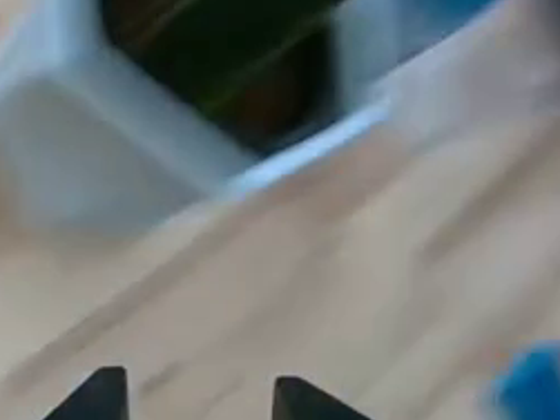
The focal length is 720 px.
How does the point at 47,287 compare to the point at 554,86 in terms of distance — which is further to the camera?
the point at 554,86

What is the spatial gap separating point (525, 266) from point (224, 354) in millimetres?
268

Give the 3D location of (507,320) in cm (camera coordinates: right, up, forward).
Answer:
(15.4, -7.8, 53.1)

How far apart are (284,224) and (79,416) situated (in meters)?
0.351

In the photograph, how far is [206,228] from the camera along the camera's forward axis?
1.309ft

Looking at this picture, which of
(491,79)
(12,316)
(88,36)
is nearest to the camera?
(88,36)

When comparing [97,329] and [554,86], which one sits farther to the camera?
[554,86]

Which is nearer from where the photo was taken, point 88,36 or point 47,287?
point 88,36

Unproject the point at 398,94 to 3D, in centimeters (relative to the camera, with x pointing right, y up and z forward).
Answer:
(7.6, 7.7, 52.2)

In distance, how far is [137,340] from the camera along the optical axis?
0.356 metres

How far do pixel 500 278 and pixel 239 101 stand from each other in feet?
1.064

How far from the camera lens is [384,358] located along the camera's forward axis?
45.4 cm

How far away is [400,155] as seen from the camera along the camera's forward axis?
0.508m

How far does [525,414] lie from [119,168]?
365 millimetres

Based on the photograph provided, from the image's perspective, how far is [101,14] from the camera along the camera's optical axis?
0.236 meters

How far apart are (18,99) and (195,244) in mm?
141

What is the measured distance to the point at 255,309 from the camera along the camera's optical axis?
0.405 meters

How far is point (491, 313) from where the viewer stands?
20.61 inches

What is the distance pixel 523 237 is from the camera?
1.848 feet

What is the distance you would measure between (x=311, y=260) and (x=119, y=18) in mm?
228

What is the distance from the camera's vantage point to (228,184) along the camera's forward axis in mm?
247

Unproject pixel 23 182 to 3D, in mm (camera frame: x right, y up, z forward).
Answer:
(-119, 14, 322)

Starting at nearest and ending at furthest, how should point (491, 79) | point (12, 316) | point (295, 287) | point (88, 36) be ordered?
point (88, 36) < point (12, 316) < point (295, 287) < point (491, 79)
